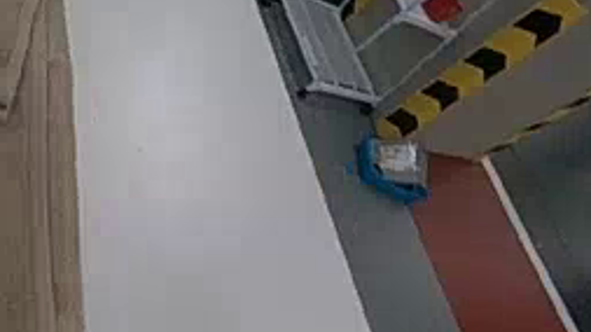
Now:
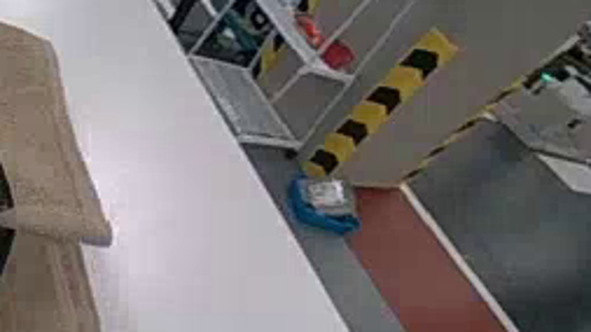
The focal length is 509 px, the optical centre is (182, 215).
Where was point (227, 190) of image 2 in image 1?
[274, 177]
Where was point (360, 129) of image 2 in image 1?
[451, 93]
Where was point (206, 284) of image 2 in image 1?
[228, 288]
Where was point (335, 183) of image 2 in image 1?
[410, 147]
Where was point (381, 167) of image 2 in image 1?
[464, 136]
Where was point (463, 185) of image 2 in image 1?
[554, 166]
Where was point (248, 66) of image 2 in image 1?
[339, 6]
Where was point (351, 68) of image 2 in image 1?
[455, 23]
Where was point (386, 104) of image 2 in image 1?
[485, 68]
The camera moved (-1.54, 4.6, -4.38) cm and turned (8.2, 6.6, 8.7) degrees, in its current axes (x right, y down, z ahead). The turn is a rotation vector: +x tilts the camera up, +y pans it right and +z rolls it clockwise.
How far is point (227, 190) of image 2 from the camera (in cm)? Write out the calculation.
Match in image 1: (274, 177)
Lens distortion: small
Without the rotation = (274, 177) rotated by (-8.2, -6.6, -8.7) degrees = (213, 241)
Parallax in y = 241 - 190 = 51 px
Pixels from centre = 241 - 215 = 26 px
Depth = (focal length * move down - pixels from centre * move ahead) / parallax = (509 * 4.6 - 26 * (-4.38)) / 51 = (2341.4 - (-113.88)) / 51 = 2455.28 / 51 = 48.1 cm
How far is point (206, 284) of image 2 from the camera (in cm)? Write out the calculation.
Match in image 1: (228, 288)
Lens distortion: small
Without the rotation = (228, 288) rotated by (-8.2, -6.6, -8.7) degrees = (186, 360)
Parallax in y = 360 - 284 = 76 px
Pixels from centre = 360 - 215 = 145 px
Depth = (focal length * move down - pixels from centre * move ahead) / parallax = (509 * 4.6 - 145 * (-4.38)) / 76 = (2341.4 - (-635.1)) / 76 = 2976.5 / 76 = 39.2 cm
